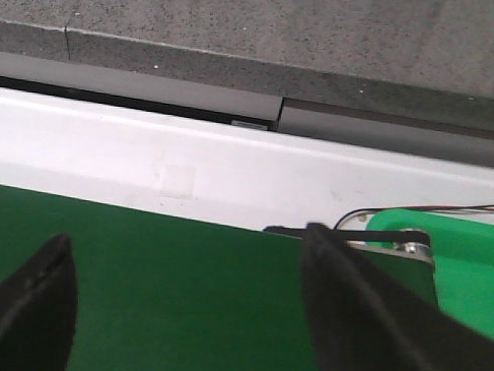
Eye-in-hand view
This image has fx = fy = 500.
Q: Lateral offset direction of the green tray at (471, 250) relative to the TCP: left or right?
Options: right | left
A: right
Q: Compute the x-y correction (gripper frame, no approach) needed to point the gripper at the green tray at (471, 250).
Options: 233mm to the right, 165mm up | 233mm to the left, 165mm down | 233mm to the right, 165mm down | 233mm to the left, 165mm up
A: 233mm to the right, 165mm down
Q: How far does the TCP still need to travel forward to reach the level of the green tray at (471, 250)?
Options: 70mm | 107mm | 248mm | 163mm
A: 248mm
